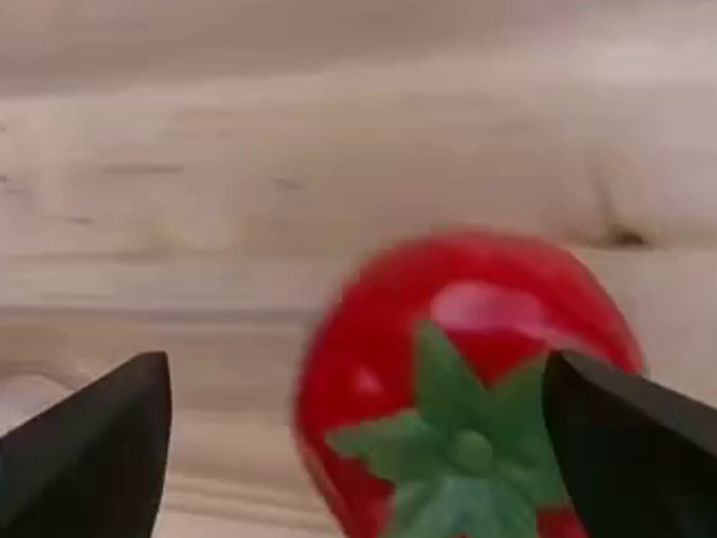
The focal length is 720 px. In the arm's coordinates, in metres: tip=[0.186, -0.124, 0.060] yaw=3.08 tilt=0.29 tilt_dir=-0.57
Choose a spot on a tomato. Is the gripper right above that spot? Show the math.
Tomato: pixel (468, 411)
Where the gripper would land: (392, 335)
Offset right in the picture ~ 0.014 m
Offset up in the picture ~ -0.012 m
Picture right, in the arm's axes = (cos(yaw), sin(yaw)) = (cos(3.08), sin(3.08)) = (-0.998, 0.062)
Picture up, in the arm's axes = (-sin(yaw), cos(yaw)) = (-0.062, -0.998)
Move = offset right * picture right + offset up * picture up = 0.014 * (-0.998, 0.062) + (-0.012) * (-0.062, -0.998) = (-0.013, 0.013) m
New position = tip + move = (0.186, -0.124) + (-0.013, 0.013) = (0.173, -0.111) m
Length of the move = sqrt((-0.013)**2 + 0.013**2) = 0.018 m
Lined up (within 0.02 m)? 0.018 < 0.02, so yes
